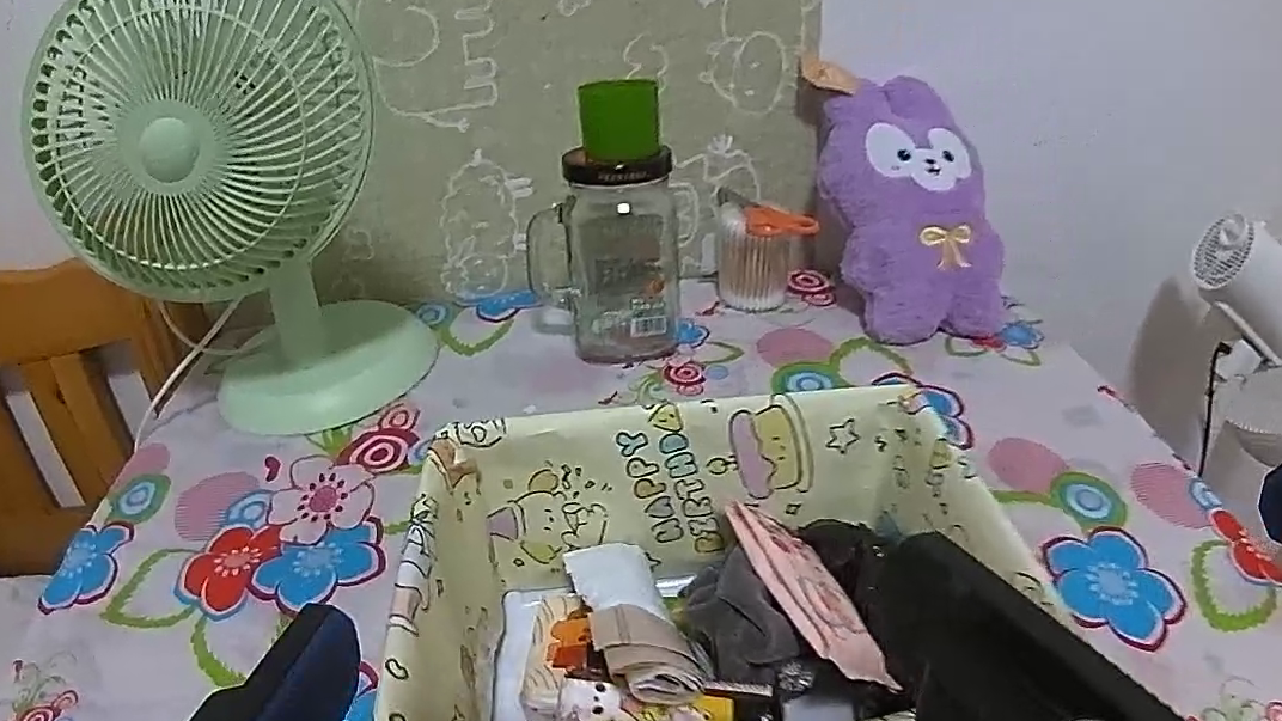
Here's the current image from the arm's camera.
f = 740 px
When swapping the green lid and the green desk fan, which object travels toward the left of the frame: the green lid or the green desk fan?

the green lid

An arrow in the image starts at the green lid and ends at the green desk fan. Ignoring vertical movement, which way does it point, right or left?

left

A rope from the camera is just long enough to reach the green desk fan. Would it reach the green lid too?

no

